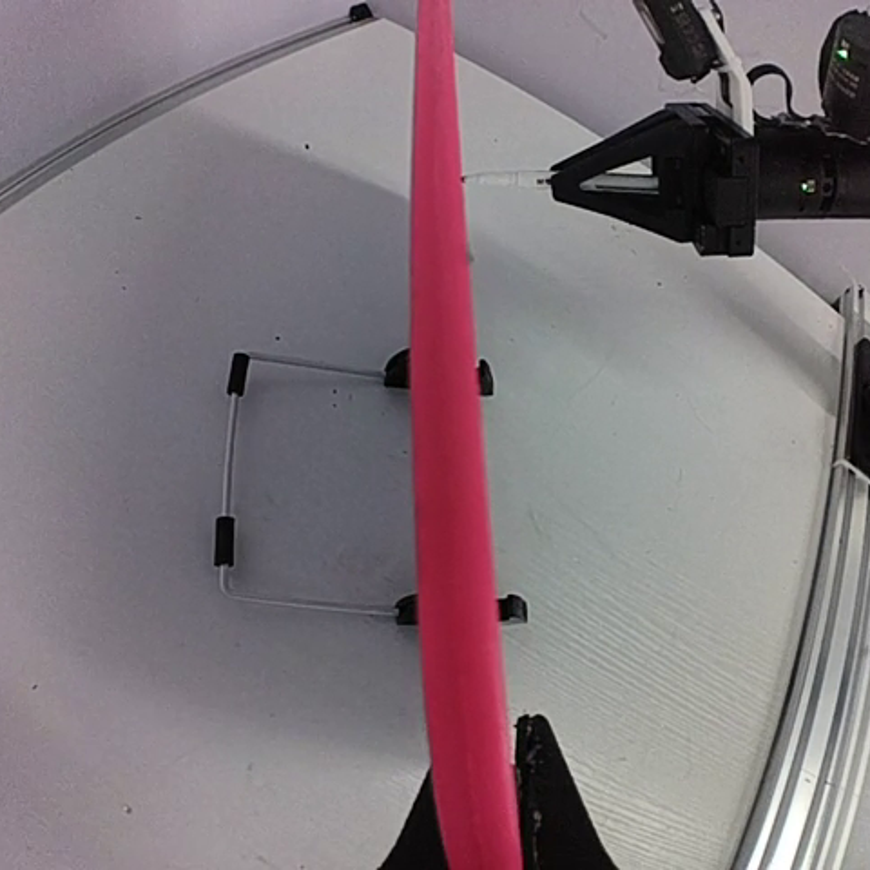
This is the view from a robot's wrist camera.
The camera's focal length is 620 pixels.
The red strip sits 43 mm from the gripper's fingertips.
